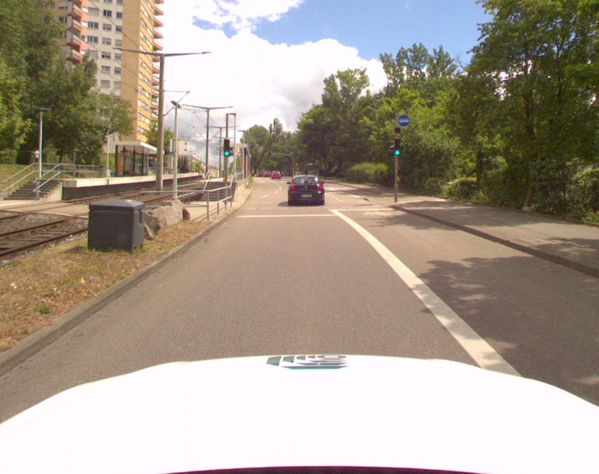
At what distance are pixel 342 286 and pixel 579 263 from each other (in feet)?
12.4

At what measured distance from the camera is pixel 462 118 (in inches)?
691

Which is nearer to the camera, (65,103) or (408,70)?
(65,103)

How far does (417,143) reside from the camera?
29194 mm

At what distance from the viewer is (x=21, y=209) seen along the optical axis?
1885 centimetres

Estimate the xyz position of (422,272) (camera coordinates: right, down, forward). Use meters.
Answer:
(1.86, 0.50, 7.50)

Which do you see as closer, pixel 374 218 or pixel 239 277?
pixel 239 277

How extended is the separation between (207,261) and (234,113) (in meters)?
21.0

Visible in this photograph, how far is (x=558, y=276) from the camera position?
708 centimetres

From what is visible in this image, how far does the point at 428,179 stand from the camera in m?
28.7

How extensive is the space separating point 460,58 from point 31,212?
61.7ft

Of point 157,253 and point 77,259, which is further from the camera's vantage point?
point 157,253

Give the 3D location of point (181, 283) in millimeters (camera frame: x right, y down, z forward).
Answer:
(-1629, 605, 6906)

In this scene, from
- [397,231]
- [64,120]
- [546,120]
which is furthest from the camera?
[64,120]

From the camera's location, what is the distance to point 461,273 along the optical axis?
24.1ft

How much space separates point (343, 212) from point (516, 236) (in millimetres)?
8834

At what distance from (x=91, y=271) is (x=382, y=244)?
5.68m

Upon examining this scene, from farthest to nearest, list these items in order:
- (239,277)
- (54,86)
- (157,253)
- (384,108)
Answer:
1. (54,86)
2. (384,108)
3. (157,253)
4. (239,277)

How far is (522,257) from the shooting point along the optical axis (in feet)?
28.1

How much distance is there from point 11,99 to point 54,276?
3334 cm

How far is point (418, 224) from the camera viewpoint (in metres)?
14.1

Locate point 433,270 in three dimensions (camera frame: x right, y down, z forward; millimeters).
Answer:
(2038, 480, 7585)

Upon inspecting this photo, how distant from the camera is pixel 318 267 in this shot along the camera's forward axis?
7.95 m
